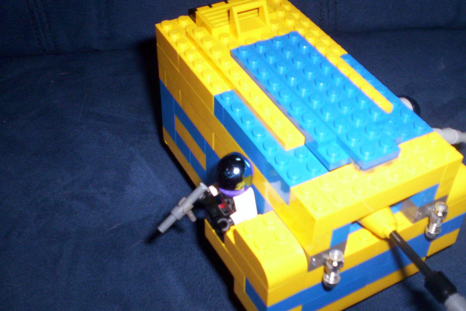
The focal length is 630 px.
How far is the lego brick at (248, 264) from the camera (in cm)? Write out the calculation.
Endpoints: (226, 238), (268, 299)
Physical span ≈ 2.7 cm
Span in pixels = √((268 − 226)² + (299 − 238)²) = 74 px
Distance from the camera = focal length × physical span ÷ span in pixels = 630 × 2.7 ÷ 74 = 23.0 cm
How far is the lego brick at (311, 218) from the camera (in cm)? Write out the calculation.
Endpoints: (291, 190), (329, 243)
Physical span ≈ 2.2 cm
Span in pixels = √((329 − 291)² + (243 − 190)²) = 65 px
Distance from the camera = focal length × physical span ÷ span in pixels = 630 × 2.2 ÷ 65 = 21.3 cm
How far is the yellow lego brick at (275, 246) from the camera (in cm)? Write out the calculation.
Endpoints: (240, 223), (282, 284)
Physical span ≈ 2.6 cm
Span in pixels = √((282 − 240)² + (284 − 223)²) = 74 px
Distance from the camera = focal length × physical span ÷ span in pixels = 630 × 2.6 ÷ 74 = 22.1 cm
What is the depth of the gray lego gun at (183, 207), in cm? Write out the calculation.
Endpoints: (204, 184), (161, 232)
Physical span ≈ 2.5 cm
Span in pixels = √((204 − 161)² + (232 − 184)²) = 64 px
Distance from the camera = focal length × physical span ÷ span in pixels = 630 × 2.5 ÷ 64 = 24.6 cm
